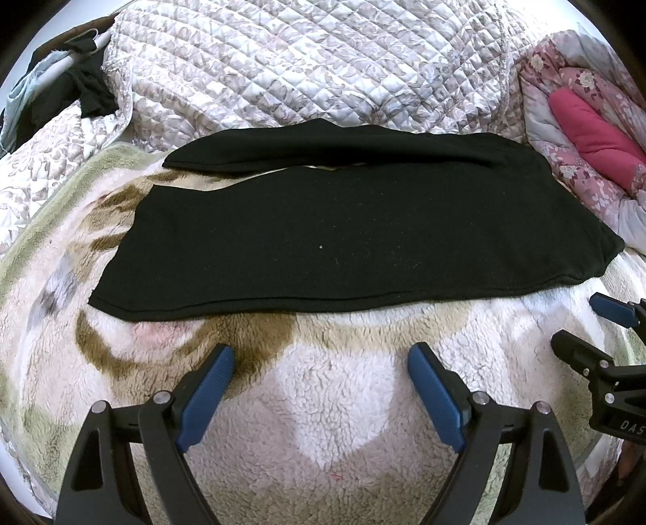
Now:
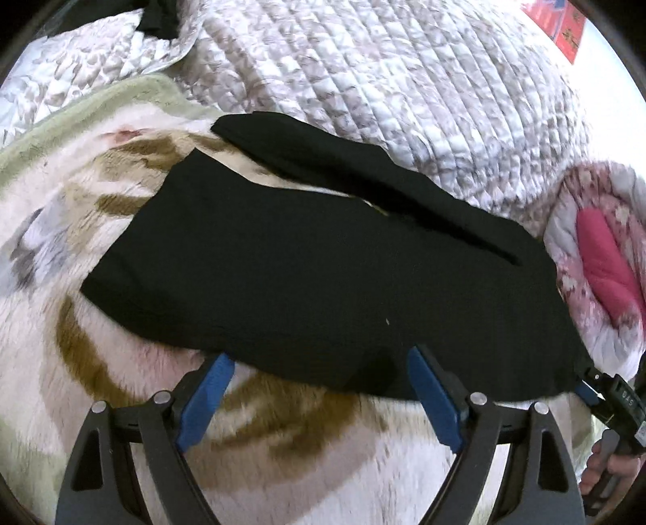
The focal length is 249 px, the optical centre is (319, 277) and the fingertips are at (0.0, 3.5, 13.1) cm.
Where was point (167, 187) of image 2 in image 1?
[138, 219]
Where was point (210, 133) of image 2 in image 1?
[163, 169]
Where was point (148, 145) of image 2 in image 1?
[118, 196]
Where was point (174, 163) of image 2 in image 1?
[140, 201]
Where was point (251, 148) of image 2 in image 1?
[200, 166]
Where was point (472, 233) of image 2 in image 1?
[435, 154]
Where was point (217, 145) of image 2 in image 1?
[171, 175]
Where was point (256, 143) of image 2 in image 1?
[203, 161]
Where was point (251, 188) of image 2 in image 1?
[206, 195]
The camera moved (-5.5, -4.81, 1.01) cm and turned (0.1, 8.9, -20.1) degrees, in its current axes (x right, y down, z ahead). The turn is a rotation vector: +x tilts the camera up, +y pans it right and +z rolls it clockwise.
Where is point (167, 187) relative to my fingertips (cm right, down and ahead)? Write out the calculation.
In image 1: (138, 219)
Lens distortion: too large to triangulate
Estimated depth ≈ 14.5 cm
Right of the camera ≈ -10.8 cm
Down from the camera ≈ -6.4 cm
Offset = (right, down, depth) - fingertips = (-10.8, -6.4, 14.5) - (0.0, 3.5, 13.1) = (-10.8, -9.9, 1.4) cm
Is that point where the fingertips would close? no
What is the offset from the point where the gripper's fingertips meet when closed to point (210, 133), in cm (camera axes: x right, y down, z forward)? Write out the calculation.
In image 1: (163, 169)
Lens distortion: too large to triangulate
Estimated depth ≈ 19.2 cm
Right of the camera ≈ -10.4 cm
Down from the camera ≈ -13.8 cm
Offset = (right, down, depth) - fingertips = (-10.4, -13.8, 19.2) - (0.0, 3.5, 13.1) = (-10.4, -17.3, 6.1) cm
Is that point where the fingertips would close? no
